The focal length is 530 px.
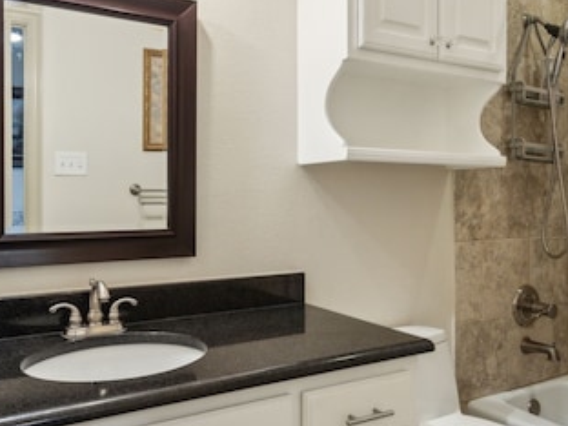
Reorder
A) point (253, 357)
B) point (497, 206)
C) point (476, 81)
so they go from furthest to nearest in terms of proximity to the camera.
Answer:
1. point (497, 206)
2. point (476, 81)
3. point (253, 357)

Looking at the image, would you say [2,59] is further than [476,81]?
No

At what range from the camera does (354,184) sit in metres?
1.89

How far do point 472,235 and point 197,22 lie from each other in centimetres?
140

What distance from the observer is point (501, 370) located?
237cm

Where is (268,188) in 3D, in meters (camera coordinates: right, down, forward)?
(-0.06, -0.08, 1.69)

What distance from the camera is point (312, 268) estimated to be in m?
1.80

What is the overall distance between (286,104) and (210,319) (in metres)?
0.72

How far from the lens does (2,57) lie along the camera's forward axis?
124 centimetres

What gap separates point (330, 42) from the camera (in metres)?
1.61

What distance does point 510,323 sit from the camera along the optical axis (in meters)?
2.40

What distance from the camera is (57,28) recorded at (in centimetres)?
131

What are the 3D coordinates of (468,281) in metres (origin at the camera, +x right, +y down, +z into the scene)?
(0.74, 0.27, 2.24)

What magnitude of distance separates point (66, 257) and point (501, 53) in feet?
5.06

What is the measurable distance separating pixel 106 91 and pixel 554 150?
1979 mm

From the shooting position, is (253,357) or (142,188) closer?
(253,357)

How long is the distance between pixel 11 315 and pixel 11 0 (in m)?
0.78

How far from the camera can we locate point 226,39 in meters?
1.59

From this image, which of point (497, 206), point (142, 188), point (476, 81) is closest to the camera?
point (142, 188)

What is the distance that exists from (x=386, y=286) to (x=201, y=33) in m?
1.10

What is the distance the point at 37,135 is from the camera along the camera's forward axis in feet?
4.24

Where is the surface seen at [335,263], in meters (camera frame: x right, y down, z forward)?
(0.17, 0.17, 1.85)

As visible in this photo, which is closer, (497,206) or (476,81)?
(476,81)
